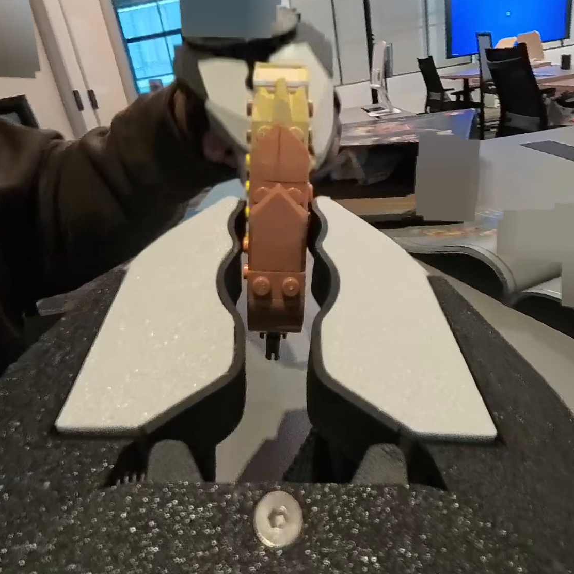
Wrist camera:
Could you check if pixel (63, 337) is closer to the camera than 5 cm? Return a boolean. false
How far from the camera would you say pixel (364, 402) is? 7.2 cm
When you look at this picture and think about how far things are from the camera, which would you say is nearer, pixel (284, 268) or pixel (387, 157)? pixel (284, 268)
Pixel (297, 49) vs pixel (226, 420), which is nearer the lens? pixel (226, 420)
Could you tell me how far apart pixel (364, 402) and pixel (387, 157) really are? 58.1 cm
